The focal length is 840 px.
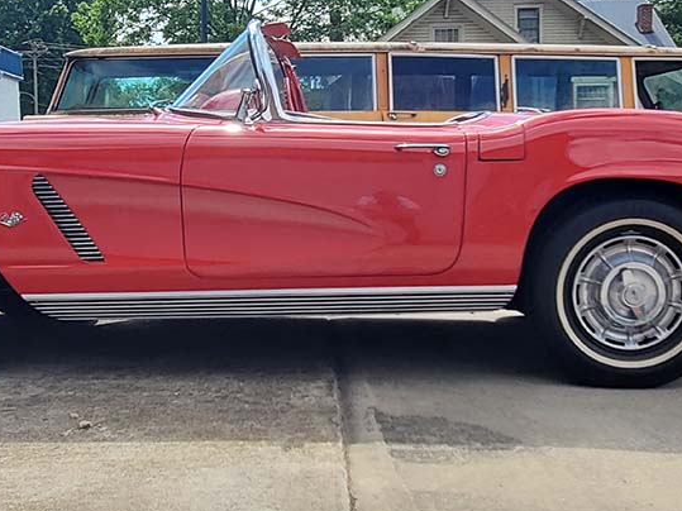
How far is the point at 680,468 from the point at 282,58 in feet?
9.86

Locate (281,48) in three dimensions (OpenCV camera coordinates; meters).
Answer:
(-0.34, -1.19, 4.78)

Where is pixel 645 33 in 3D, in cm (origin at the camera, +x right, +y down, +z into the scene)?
(1018, -745, 2843)

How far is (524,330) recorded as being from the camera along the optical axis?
4.51m

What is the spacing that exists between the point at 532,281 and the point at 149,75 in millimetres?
4362

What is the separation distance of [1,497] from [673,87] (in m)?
6.98

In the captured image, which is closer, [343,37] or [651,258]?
[651,258]

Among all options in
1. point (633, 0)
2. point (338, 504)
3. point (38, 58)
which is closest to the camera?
point (338, 504)

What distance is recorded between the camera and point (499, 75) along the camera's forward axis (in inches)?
293

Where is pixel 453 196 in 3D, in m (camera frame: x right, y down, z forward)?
(0.44, -0.23, 3.31)

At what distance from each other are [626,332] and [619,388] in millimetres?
228

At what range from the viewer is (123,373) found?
3.57 meters

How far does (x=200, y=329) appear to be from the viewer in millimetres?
4457

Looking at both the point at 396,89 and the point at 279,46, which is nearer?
the point at 279,46

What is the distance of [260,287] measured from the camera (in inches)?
132

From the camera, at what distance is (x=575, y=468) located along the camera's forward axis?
2.62 m

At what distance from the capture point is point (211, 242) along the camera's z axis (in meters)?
3.31

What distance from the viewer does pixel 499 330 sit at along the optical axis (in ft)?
14.9

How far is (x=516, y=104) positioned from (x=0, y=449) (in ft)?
19.1

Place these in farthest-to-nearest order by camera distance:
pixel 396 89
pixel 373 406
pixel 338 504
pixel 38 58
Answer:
pixel 38 58, pixel 396 89, pixel 373 406, pixel 338 504

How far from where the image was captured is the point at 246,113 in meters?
3.51

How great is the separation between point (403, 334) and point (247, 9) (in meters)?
31.4
